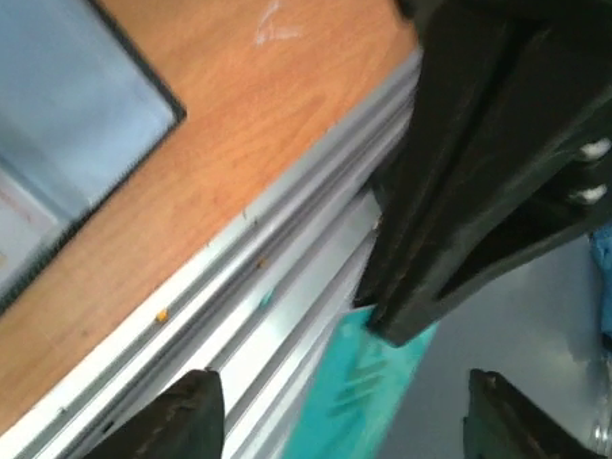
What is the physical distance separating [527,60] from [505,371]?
1.500 ft

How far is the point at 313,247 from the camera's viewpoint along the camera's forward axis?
13.51 inches

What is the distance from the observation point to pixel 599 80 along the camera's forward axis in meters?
0.097

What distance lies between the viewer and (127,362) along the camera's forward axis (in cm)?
25.7

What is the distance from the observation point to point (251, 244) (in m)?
0.311

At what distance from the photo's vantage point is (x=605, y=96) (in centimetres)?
9.7

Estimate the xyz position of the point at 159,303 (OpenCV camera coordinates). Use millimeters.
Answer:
(-72, 36, 266)

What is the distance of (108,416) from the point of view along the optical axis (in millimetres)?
250

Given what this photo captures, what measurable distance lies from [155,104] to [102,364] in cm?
12.3

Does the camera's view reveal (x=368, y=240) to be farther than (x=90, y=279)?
Yes

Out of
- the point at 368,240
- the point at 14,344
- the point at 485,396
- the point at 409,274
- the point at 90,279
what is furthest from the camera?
the point at 368,240

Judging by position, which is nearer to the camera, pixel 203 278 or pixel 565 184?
pixel 565 184

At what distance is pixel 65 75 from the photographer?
22.8cm

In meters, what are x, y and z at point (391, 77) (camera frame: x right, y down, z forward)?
(0.069, -0.122, 0.419)

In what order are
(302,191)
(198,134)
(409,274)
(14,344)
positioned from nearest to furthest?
(409,274) → (14,344) → (198,134) → (302,191)

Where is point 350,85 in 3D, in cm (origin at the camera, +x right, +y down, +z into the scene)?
(3.2, -10.4, 37.9)

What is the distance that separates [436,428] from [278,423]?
0.166m

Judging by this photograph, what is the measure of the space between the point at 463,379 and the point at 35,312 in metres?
0.345

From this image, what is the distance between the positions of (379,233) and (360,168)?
0.259 meters

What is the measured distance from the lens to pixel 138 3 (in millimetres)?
265

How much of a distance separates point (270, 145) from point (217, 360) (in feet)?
0.419

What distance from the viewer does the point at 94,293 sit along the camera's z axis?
0.794 feet

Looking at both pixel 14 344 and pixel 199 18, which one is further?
pixel 199 18
